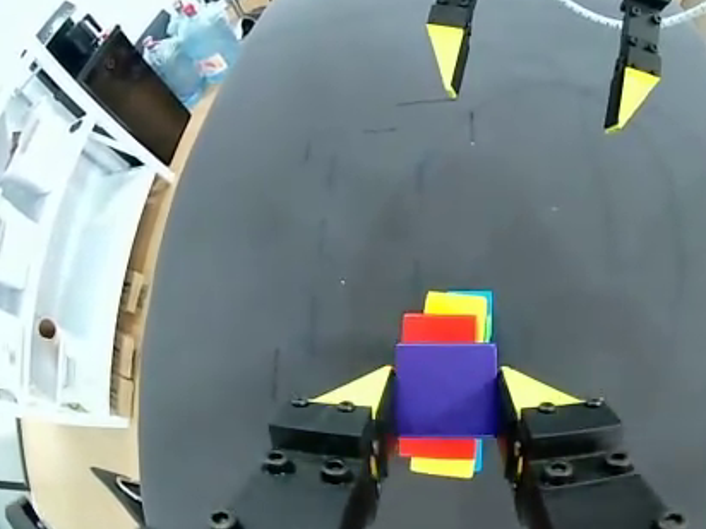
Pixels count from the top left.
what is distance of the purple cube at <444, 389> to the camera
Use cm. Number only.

10.1

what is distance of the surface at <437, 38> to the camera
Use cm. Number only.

16.1

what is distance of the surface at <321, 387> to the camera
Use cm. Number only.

27.4

